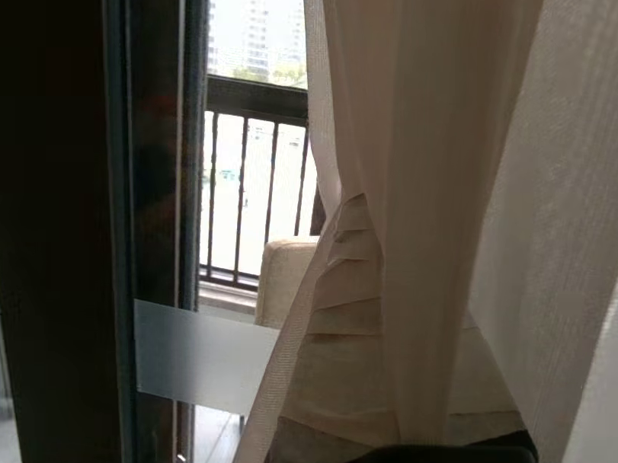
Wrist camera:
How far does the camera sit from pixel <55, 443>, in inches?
Around 14.9 inches.

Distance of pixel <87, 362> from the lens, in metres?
Approximately 0.350 metres.

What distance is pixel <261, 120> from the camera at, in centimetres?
About 201.2 centimetres from the camera.

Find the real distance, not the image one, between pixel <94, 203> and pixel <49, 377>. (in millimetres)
136 millimetres

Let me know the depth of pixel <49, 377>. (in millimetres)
Depth: 354 millimetres.

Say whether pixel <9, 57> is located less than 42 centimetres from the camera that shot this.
Yes.

